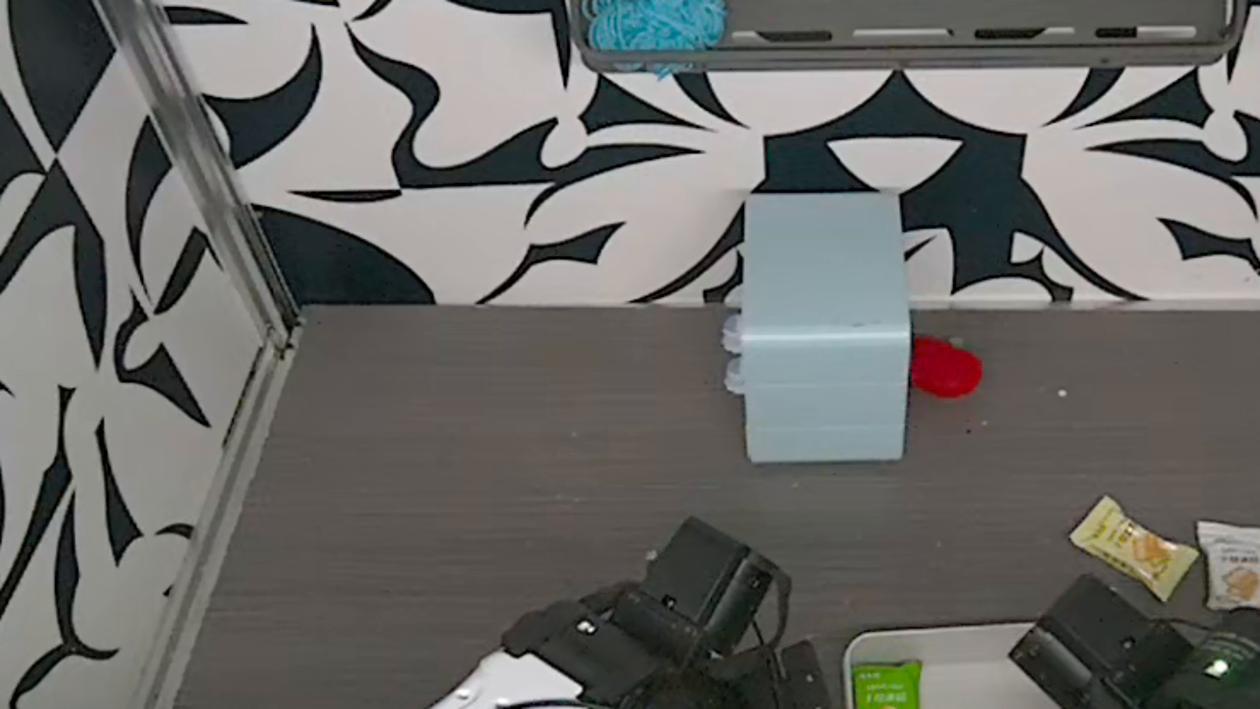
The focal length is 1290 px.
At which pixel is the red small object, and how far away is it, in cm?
(941, 369), 117.5 cm
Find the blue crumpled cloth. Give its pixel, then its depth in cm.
(659, 21), 92.5 cm
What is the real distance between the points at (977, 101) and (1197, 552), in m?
0.42
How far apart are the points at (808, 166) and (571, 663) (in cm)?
64.4
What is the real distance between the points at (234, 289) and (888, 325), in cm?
63.6
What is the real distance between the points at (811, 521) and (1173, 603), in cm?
29.6
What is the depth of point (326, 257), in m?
1.23
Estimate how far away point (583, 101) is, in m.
1.09
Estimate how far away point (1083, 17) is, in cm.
95.3
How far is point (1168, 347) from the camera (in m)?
1.21
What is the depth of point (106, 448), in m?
1.00
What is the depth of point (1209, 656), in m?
0.60
